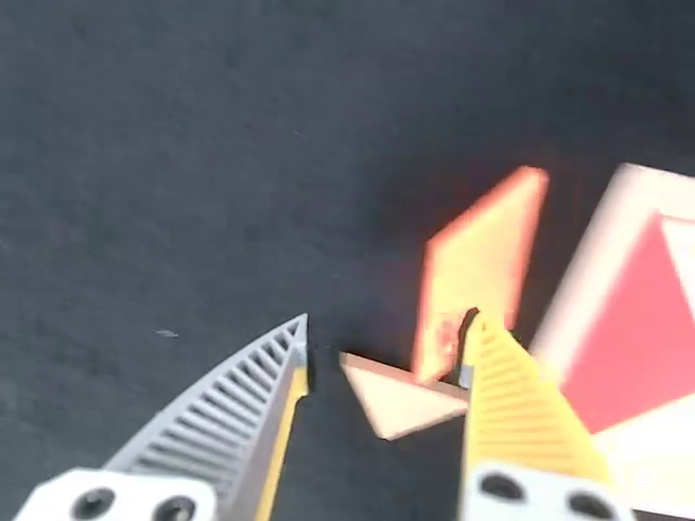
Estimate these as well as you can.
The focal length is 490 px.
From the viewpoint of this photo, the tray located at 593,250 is 14.2 centimeters away.
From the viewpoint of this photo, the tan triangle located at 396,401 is 16.5 centimeters away.
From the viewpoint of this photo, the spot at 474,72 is 12.2 centimeters away.
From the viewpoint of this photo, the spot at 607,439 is 17.1 centimeters away.
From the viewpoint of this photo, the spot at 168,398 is 16.6 centimeters away.
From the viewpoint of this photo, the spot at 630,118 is 12.6 centimeters away.
